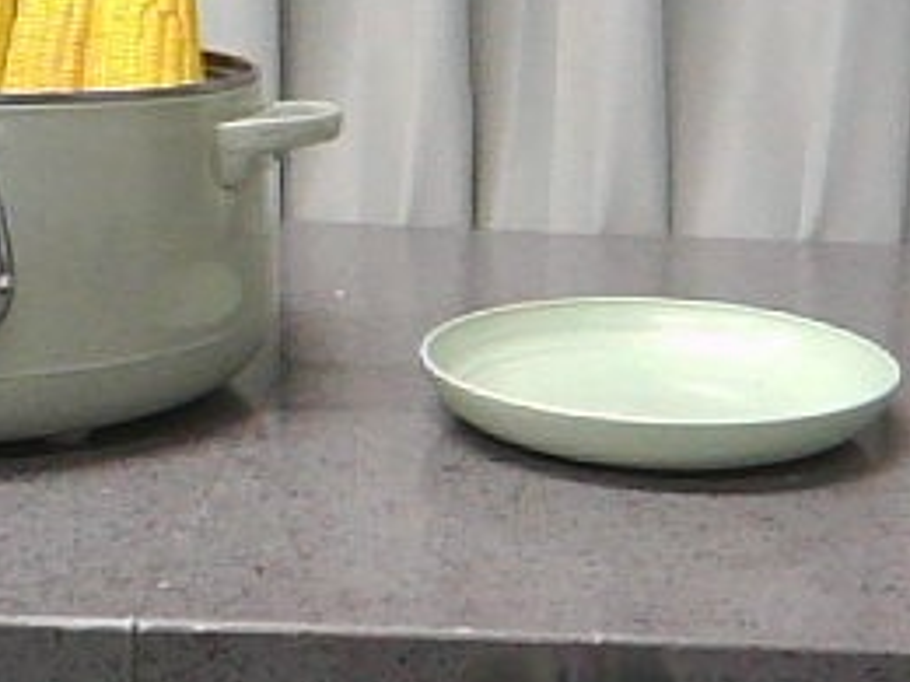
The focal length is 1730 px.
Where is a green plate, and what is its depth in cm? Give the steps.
Position in the image: (614, 382)
Edges: (435, 384), (897, 384)
Apparent size = 897 − 435 = 462 px
Real size ≈ 18.7 cm
Distance from the camera = focal length × real size / apparent size = 1730 × 18.7 / 462 = 70.0 cm
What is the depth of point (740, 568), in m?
0.565
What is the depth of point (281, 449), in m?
0.668
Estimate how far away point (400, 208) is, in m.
1.130
